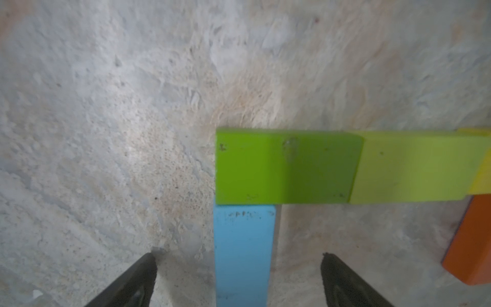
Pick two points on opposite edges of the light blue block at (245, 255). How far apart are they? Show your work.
Actual size ~ 2.9 cm
Edges: (214, 255), (271, 255)
Apparent size = 271 - 214 = 57 px
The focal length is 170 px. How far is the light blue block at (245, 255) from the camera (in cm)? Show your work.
Depth = focal length * actual size / apparent size = 170 * 2.9 / 57 = 8.6 cm
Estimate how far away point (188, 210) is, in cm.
9.2
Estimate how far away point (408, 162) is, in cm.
8.0
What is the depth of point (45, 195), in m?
0.083
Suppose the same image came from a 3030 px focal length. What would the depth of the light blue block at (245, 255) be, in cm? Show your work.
Depth = focal length * actual size / apparent size = 3030 * 2.9 / 57 = 154.2 cm
